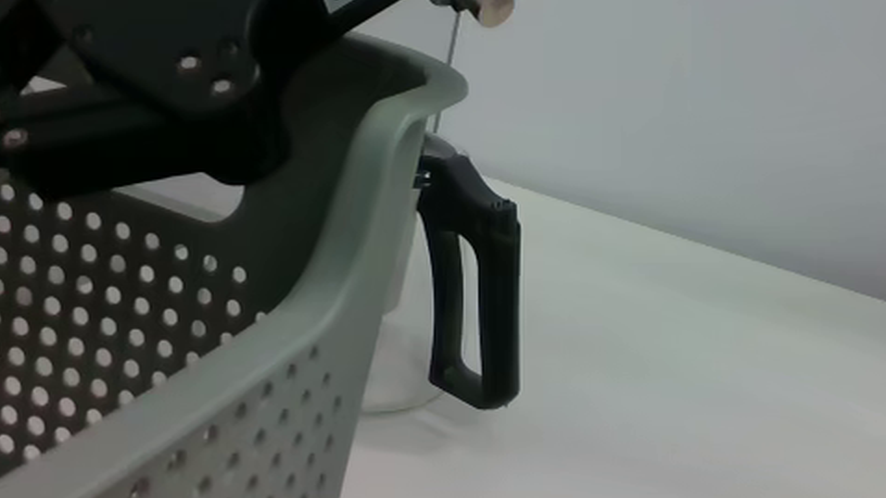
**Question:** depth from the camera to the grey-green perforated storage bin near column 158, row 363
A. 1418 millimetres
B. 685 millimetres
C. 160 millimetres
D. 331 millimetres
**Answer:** D

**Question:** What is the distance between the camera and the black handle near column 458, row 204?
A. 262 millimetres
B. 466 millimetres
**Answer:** B

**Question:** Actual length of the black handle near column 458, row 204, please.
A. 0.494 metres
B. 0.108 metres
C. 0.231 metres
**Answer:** B

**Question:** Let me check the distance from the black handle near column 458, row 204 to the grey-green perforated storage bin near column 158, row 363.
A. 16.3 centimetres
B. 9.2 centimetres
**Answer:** A

